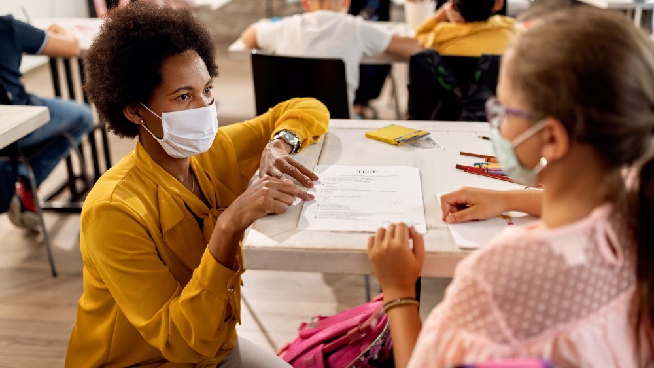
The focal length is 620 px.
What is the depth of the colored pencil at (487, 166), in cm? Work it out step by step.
Opposite edges: (473, 165), (500, 166)
Actual size across the view ~ 5.6 cm
Apparent size = sqrt((500 - 473)**2 + (166 - 165)**2) = 27 px
Depth = focal length * actual size / apparent size = 620 * 5.6 / 27 = 128.6 cm
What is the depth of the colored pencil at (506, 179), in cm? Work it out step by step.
Opposite edges: (460, 168), (541, 187)
Actual size across the view ~ 16.4 cm
Apparent size = sqrt((541 - 460)**2 + (187 - 168)**2) = 83 px
Depth = focal length * actual size / apparent size = 620 * 16.4 / 83 = 122.5 cm
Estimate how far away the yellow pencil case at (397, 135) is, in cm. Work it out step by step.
Opposite edges: (365, 134), (429, 132)
Actual size across the view ~ 14.9 cm
Apparent size = sqrt((429 - 365)**2 + (134 - 132)**2) = 64 px
Depth = focal length * actual size / apparent size = 620 * 14.9 / 64 = 144.3 cm
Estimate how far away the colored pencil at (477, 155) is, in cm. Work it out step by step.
Opposite edges: (459, 153), (495, 158)
Actual size across the view ~ 7.8 cm
Apparent size = sqrt((495 - 459)**2 + (158 - 153)**2) = 36 px
Depth = focal length * actual size / apparent size = 620 * 7.8 / 36 = 134.3 cm
